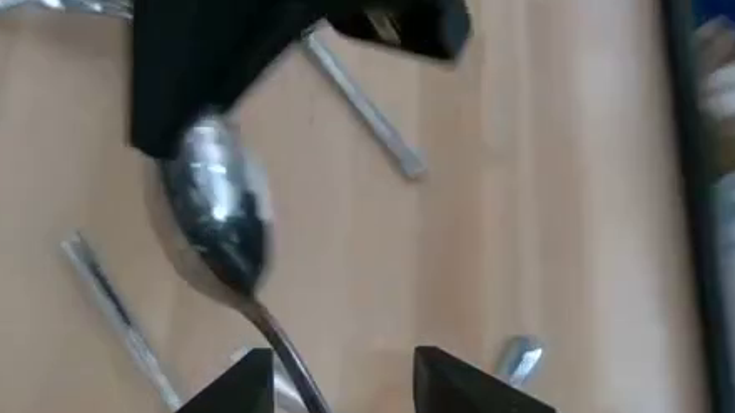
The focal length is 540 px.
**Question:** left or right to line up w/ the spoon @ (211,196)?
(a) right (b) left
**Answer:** b

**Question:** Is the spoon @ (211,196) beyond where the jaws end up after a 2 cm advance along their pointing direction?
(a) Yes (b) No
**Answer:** a

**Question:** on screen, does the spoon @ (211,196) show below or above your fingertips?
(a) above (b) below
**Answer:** a

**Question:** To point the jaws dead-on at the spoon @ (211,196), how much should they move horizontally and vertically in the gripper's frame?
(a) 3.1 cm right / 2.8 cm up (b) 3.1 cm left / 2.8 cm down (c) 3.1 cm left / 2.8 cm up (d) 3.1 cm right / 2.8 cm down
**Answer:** c

